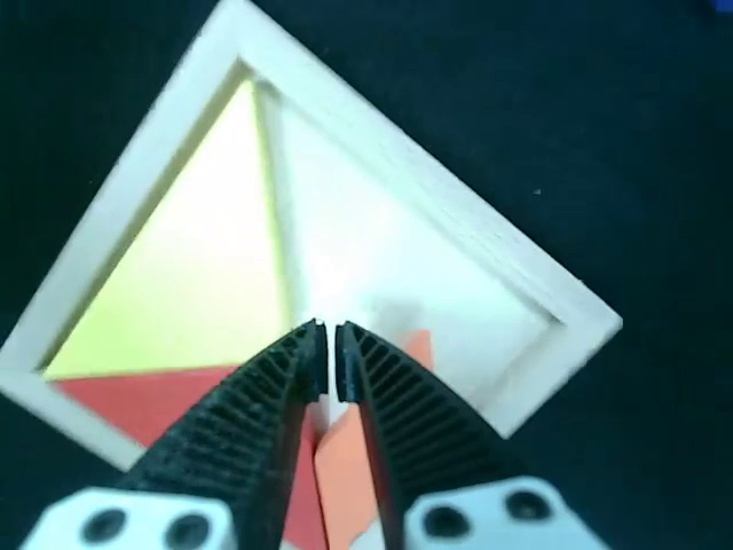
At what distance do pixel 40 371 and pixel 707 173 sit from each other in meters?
0.20

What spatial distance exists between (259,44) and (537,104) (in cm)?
7.1

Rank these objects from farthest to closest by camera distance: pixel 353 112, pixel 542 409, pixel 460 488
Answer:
pixel 542 409
pixel 353 112
pixel 460 488

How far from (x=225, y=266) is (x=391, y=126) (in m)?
0.06

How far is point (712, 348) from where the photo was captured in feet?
0.50

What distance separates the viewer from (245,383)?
10.6 cm

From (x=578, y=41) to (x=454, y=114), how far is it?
1.35 inches

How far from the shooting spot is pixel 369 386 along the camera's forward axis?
4.19 inches

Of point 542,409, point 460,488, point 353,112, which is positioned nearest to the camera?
point 460,488

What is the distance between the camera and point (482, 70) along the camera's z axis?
13.0cm

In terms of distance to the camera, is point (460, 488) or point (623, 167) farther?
point (623, 167)

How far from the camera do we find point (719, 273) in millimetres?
145

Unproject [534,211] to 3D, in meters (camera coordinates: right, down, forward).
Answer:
(0.047, -0.015, 0.140)

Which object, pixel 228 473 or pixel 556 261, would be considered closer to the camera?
pixel 228 473

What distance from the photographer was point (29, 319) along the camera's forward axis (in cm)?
14.9

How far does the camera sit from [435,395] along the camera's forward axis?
0.335ft

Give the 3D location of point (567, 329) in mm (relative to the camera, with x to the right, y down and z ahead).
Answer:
(58, 17, 145)

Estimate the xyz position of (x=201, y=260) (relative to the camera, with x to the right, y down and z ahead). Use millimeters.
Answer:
(-44, -2, 144)

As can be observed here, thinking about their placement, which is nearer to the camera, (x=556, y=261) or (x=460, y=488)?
(x=460, y=488)

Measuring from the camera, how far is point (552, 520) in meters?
0.07

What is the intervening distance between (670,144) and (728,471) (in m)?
0.11

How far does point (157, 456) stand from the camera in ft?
0.29

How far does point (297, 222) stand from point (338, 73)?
0.132 feet
